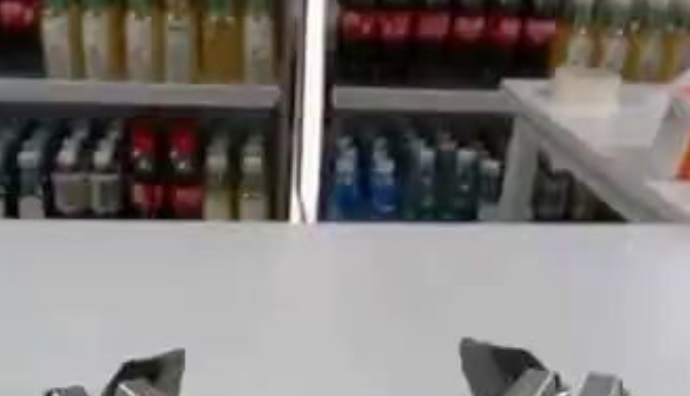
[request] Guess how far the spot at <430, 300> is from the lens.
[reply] 50.4 cm
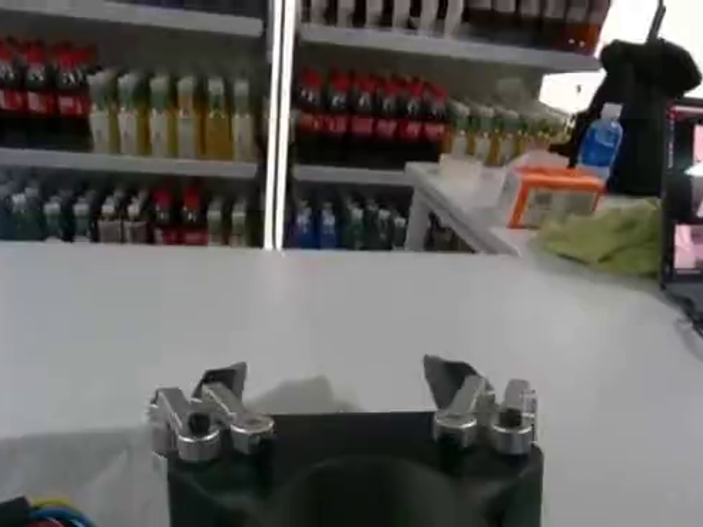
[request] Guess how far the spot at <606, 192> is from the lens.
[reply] 118.6 cm
